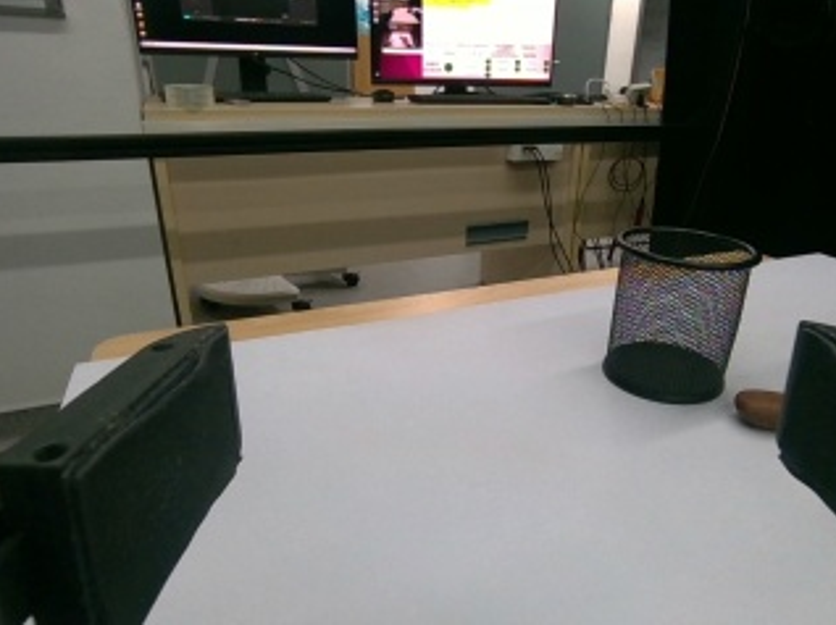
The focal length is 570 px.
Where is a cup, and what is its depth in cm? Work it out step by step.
Pixel: (687, 266)
Edges: (617, 303), (738, 327)
Apparent size = √((738 - 617)² + (327 - 303)²) = 123 px
Actual size ≈ 7.5 cm
Distance from the camera = focal length · actual size / apparent size = 570 · 7.5 / 123 = 34.8 cm
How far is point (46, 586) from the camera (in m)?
0.055
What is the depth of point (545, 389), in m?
0.387
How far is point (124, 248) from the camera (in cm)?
130.1
